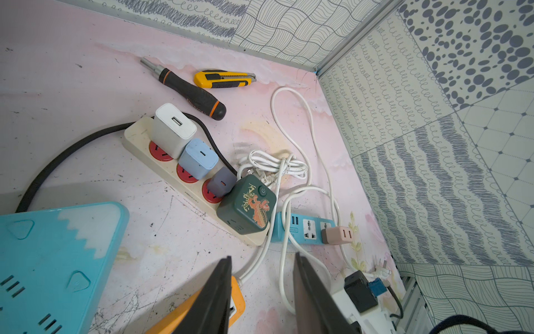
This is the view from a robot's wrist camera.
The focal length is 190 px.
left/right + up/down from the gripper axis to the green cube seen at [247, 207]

2 centimetres left; 7 centimetres down

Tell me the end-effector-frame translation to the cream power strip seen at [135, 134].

17 centimetres left, 1 centimetre up, 18 centimetres forward

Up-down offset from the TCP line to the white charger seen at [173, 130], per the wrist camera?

2 centimetres up

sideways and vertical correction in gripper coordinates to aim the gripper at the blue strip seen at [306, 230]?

8 centimetres right; 19 centimetres down

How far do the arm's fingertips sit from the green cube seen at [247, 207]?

14 centimetres

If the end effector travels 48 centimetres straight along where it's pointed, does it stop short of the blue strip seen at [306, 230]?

no

